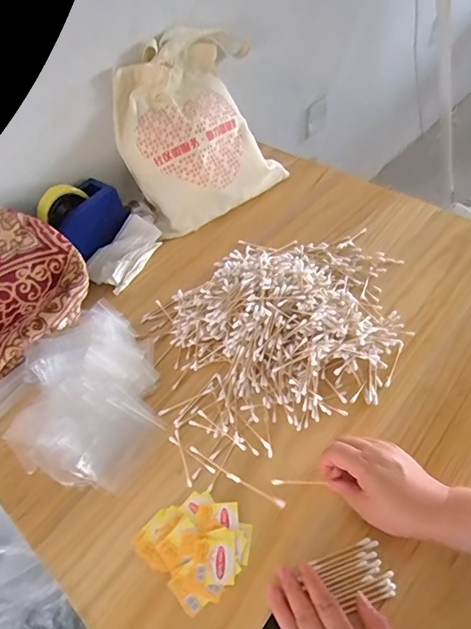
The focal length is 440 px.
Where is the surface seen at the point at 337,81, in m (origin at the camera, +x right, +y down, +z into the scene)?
(0.326, -0.745, 1.394)

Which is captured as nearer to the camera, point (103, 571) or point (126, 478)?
point (103, 571)

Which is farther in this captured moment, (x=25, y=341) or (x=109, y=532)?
(x=25, y=341)

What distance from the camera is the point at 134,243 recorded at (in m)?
0.741

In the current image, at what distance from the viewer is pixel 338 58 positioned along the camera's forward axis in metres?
1.318

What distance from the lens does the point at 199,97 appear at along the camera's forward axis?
29.09 inches

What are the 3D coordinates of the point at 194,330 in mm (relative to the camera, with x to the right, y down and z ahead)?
(-57, 23, 611)

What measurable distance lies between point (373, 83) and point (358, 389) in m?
1.144

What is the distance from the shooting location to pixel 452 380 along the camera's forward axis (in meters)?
0.548

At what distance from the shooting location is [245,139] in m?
0.769

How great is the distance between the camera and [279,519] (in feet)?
1.535

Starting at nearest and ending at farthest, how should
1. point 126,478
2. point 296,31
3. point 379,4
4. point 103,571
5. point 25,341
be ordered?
point 103,571, point 126,478, point 25,341, point 379,4, point 296,31

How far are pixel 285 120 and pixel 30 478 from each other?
1.486m

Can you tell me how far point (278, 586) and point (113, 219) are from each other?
1.902 ft

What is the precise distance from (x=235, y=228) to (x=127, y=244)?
18.9 cm

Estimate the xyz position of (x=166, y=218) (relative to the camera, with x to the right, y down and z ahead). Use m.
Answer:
(-0.124, -0.171, 0.781)

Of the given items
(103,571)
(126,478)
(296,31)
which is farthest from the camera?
(296,31)

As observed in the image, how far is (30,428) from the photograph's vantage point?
546 mm

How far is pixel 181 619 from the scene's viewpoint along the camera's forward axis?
0.421 metres

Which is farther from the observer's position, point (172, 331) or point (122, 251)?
point (122, 251)

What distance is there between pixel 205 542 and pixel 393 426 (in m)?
0.256

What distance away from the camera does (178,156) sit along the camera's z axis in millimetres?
717

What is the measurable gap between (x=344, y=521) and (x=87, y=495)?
0.288 meters
